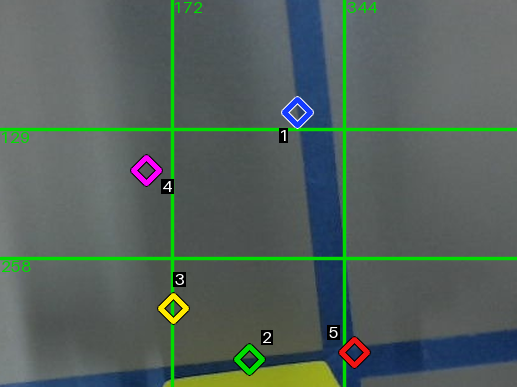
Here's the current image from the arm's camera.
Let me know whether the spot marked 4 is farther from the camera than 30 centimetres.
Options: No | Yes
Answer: No
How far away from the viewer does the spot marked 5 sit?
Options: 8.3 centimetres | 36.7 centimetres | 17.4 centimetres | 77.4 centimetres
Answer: 17.4 centimetres
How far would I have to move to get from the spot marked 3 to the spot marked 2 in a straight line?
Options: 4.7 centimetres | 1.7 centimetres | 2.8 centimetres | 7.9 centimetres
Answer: 2.8 centimetres
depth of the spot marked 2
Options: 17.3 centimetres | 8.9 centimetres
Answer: 17.3 centimetres
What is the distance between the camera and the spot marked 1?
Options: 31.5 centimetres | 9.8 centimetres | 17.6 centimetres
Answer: 17.6 centimetres
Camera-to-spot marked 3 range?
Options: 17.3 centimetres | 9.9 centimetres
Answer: 17.3 centimetres
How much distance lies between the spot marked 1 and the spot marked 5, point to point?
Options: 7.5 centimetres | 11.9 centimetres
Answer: 7.5 centimetres
